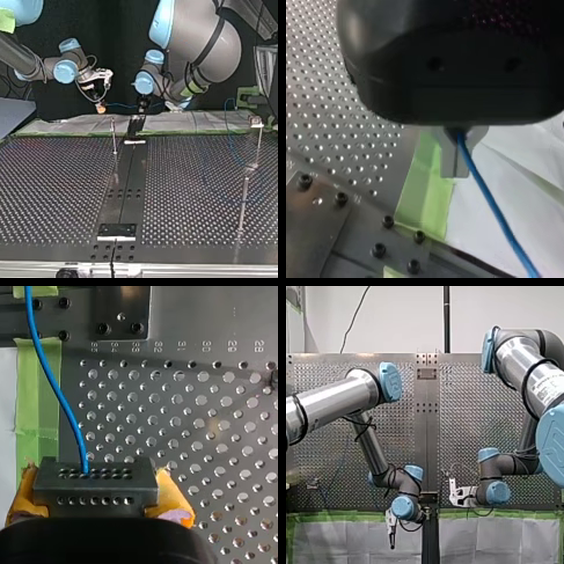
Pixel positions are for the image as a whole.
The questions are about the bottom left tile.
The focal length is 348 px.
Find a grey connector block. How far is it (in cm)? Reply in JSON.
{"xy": [95, 480], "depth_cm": 11.7}
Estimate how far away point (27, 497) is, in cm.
11.8
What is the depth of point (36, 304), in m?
0.34
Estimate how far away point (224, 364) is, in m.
0.29
